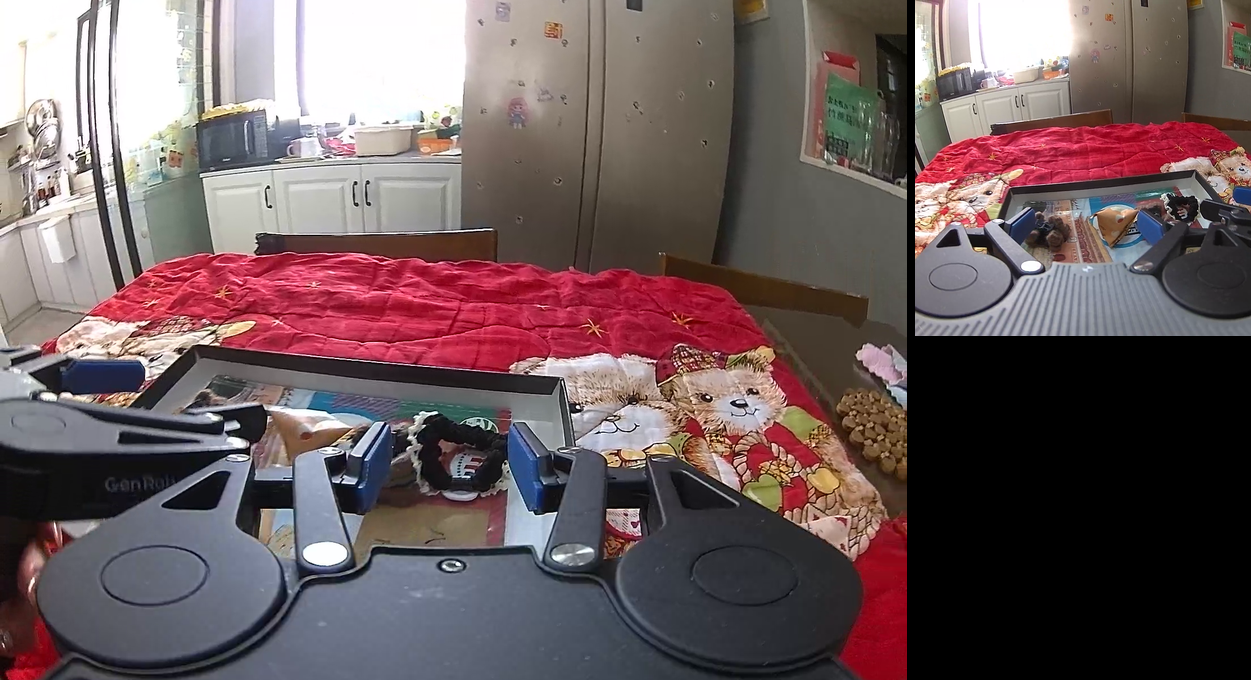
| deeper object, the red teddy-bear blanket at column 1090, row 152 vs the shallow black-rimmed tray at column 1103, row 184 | the red teddy-bear blanket |
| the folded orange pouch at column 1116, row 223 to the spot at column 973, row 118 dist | 190 centimeters |
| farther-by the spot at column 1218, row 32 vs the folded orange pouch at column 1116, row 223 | 58 centimeters |
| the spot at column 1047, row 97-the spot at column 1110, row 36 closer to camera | the spot at column 1110, row 36 |
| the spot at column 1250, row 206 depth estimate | 25 centimeters |
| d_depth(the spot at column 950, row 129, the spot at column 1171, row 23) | 69 centimeters |
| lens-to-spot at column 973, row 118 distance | 165 centimeters |
